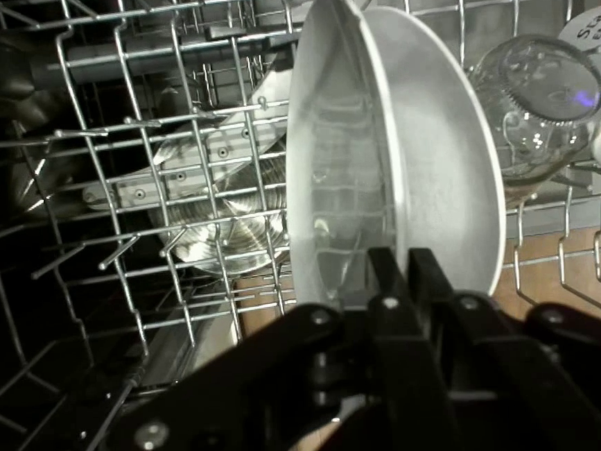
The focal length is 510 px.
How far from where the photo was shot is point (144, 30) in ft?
1.298

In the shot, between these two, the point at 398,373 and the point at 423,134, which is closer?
the point at 398,373

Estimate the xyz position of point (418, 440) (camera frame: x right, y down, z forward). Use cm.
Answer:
(1.7, 3.1, 7.3)

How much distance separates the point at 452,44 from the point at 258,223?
209 mm

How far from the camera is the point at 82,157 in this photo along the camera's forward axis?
0.409 metres

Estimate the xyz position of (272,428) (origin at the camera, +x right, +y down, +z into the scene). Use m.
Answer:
(-0.006, 0.043, 0.107)

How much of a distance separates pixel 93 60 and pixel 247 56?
0.359 ft

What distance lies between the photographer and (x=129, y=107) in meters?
0.406

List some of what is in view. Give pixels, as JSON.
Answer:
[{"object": "glass jar", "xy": [548, 89]}]

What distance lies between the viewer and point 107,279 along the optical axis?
411 millimetres

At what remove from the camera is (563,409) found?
3.22 inches

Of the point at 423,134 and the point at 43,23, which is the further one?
the point at 43,23

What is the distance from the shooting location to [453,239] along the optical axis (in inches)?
11.45

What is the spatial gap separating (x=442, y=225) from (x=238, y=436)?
235mm

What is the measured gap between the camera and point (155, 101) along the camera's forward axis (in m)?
0.418

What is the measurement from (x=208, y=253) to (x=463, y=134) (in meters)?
0.255

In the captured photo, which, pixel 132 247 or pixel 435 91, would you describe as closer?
pixel 435 91

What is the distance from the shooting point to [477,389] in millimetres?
106
